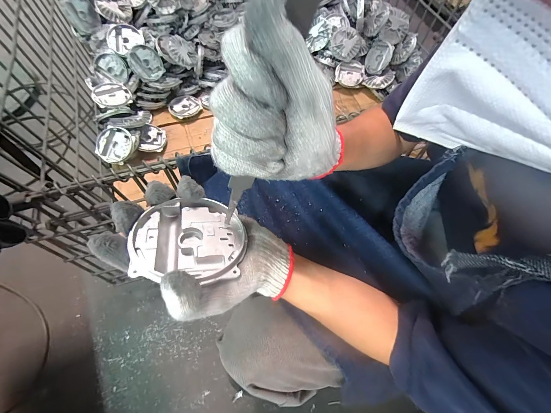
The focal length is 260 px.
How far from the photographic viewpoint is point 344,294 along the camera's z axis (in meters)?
0.302

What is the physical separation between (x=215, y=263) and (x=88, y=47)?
113.8 cm

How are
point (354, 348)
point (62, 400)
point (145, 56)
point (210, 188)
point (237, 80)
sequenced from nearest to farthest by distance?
point (237, 80), point (354, 348), point (210, 188), point (62, 400), point (145, 56)

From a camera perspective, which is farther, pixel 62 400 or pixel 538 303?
pixel 62 400

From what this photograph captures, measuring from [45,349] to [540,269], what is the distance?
1.038 m

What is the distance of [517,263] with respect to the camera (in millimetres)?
177

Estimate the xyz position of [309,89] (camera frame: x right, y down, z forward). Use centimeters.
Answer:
(2.3, -7.9, 17.3)

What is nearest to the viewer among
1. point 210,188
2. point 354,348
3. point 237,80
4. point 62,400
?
point 237,80

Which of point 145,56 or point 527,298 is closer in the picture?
point 527,298

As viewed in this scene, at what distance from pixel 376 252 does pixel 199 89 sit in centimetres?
88.8

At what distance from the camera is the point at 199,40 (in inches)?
40.19

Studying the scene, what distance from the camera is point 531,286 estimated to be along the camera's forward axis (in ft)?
0.606

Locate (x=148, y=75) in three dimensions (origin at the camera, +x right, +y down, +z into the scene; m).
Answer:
(-0.436, -0.451, 0.885)

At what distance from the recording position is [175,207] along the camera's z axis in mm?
285

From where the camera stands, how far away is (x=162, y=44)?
890 mm

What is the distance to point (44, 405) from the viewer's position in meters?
0.662

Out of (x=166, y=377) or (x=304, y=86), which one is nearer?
(x=304, y=86)

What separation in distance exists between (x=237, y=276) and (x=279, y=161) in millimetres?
112

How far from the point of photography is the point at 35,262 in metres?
0.801

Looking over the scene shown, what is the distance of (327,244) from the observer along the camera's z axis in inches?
15.52

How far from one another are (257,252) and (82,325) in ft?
2.572

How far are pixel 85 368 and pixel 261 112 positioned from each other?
891 mm

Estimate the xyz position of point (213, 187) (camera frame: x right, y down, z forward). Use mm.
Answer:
(-108, -33, 450)
